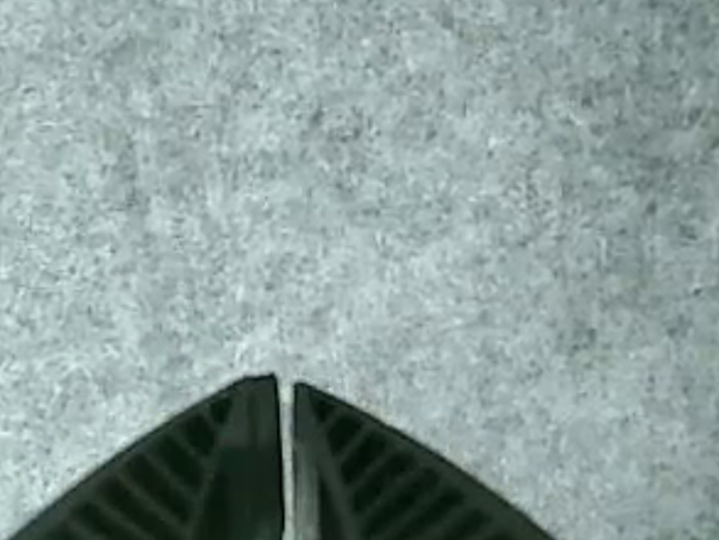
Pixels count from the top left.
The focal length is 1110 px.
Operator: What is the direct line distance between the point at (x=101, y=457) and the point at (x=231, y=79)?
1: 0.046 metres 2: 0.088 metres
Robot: 2: 0.088 metres
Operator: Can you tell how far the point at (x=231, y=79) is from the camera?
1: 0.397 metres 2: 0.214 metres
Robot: 2: 0.214 metres
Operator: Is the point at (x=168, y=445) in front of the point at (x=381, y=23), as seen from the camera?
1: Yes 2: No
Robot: 1: Yes
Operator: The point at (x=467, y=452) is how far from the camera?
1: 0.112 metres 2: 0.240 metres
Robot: 2: 0.240 metres
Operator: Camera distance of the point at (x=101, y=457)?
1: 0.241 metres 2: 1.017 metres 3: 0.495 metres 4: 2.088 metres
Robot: 1: 0.241 metres
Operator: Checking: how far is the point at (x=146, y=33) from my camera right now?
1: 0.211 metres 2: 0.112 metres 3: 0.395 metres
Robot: 1: 0.211 metres
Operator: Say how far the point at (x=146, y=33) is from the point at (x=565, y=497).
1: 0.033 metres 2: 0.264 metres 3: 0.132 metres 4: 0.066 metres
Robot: 3: 0.132 metres
